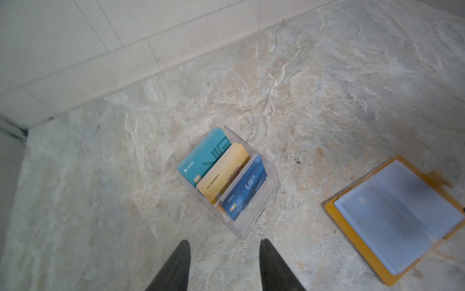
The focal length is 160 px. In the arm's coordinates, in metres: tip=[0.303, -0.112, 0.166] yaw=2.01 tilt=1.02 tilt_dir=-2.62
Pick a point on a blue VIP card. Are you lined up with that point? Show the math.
Blue VIP card: pixel (239, 193)
Going straight down, the gripper lands at: (237, 255)
Gap right in the picture ≈ 0.009 m
Gap up in the picture ≈ 0.072 m
Picture right, in the arm's axes = (cos(yaw), sin(yaw)) = (cos(2.01), sin(2.01)) = (-0.425, 0.905)
Picture up, in the arm's axes = (-sin(yaw), cos(yaw)) = (-0.905, -0.425)
Move = gap right × picture right + gap up × picture up = 0.009 × (-0.425, 0.905) + 0.072 × (-0.905, -0.425) = (-0.069, -0.022) m
Goal = tip + move = (0.303, -0.112) + (-0.069, -0.022) = (0.234, -0.134) m
Length of the move = √((-0.069)² + (-0.022)²) = 0.072 m
Lined up (within 0.02 m)? 0.072 ≥ 0.02, so no
